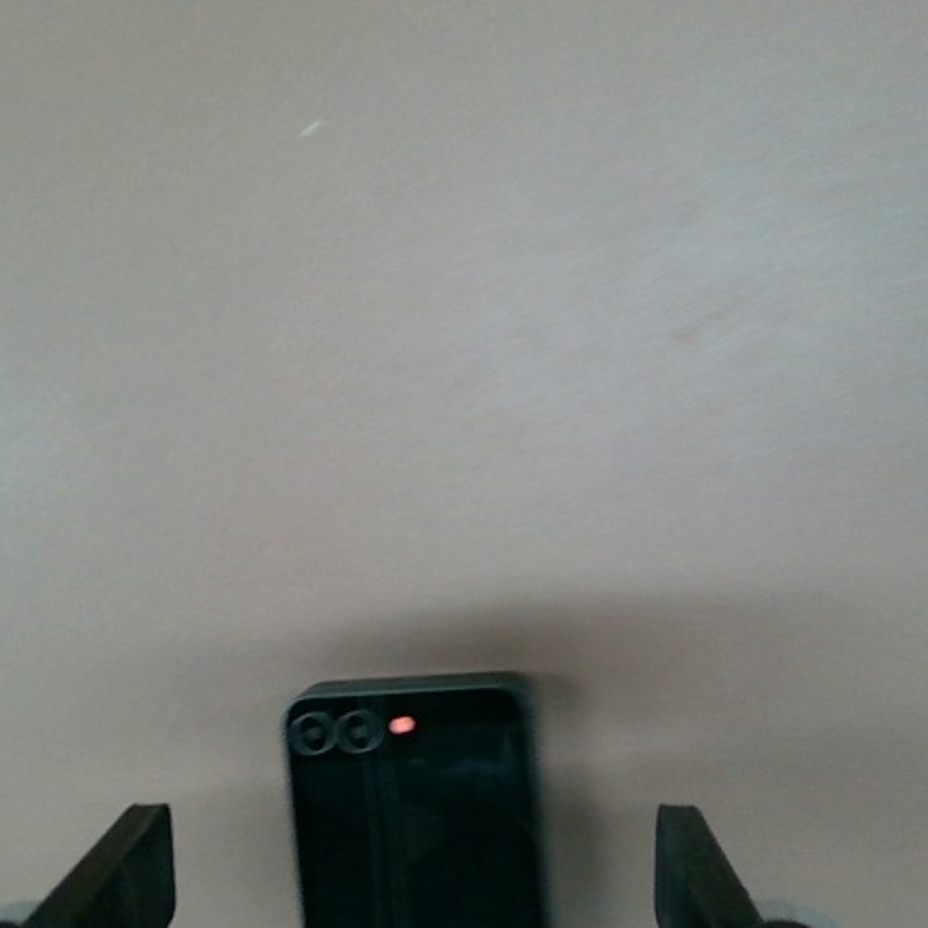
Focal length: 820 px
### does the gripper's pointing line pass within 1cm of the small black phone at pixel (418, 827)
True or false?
False.

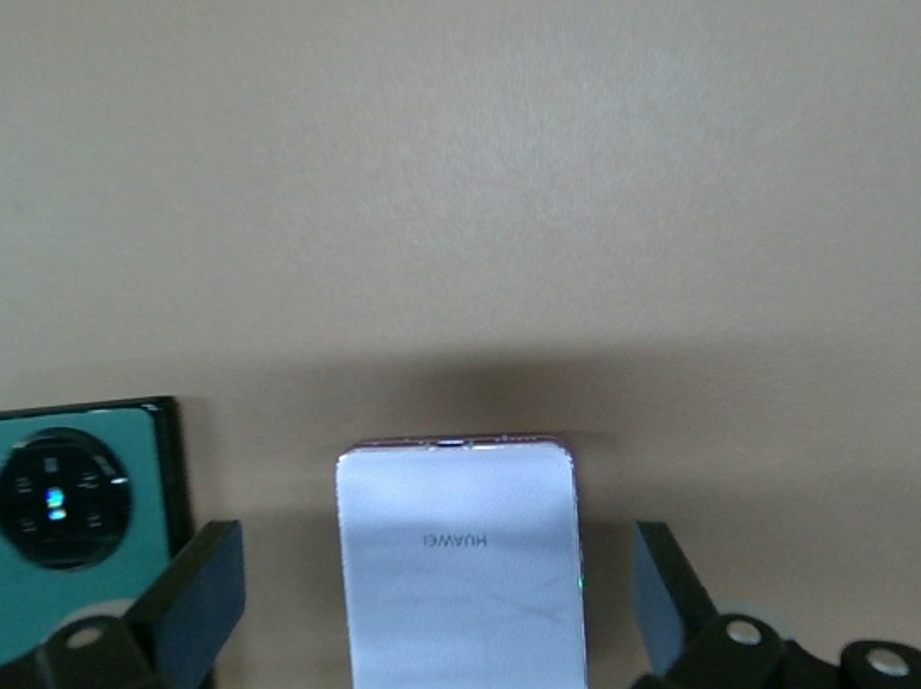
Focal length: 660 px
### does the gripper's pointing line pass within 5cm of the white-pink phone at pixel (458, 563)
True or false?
True.

